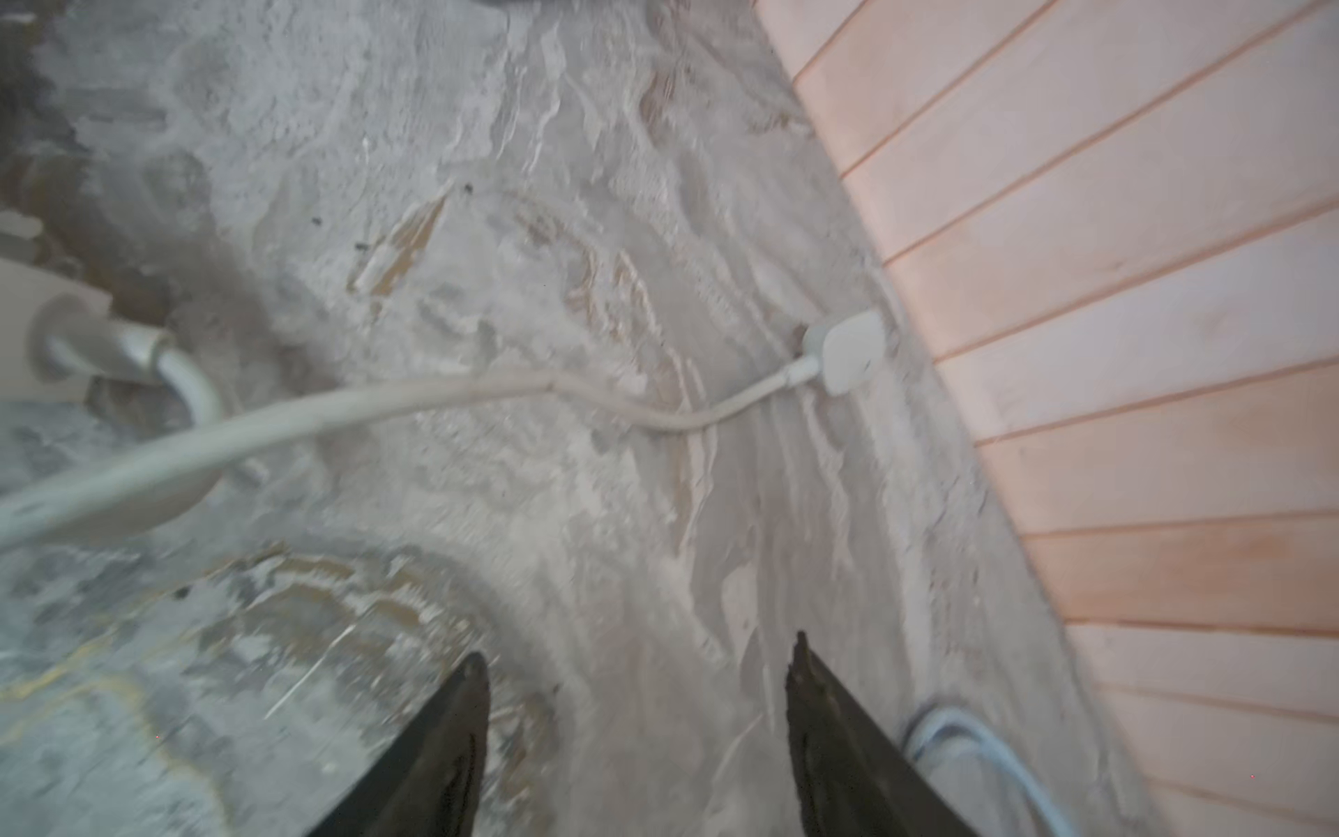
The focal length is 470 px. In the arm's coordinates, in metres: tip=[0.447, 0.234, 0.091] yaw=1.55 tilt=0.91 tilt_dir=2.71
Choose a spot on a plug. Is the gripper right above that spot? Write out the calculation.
Plug: at (848, 351)
Where the gripper would land: (542, 645)
Gap right in the picture ≈ 0.149 m
Gap up in the picture ≈ 0.131 m
Picture right, in the arm's axes = (cos(yaw), sin(yaw)) = (cos(1.55), sin(1.55)) = (0.021, 1.000)
Picture up, in the arm's axes = (-sin(yaw), cos(yaw)) = (-1.000, 0.021)
Move = gap right · picture right + gap up · picture up = 0.149 · (0.021, 1.000) + 0.131 · (-1.000, 0.021) = (-0.128, 0.152) m
Target = tip + move = (0.447, 0.234) + (-0.128, 0.152) = (0.319, 0.386) m
Distance to move = √((-0.128)² + 0.152²) = 0.199 m
Lined up (within 0.02 m)? 0.199 ≥ 0.02, so no
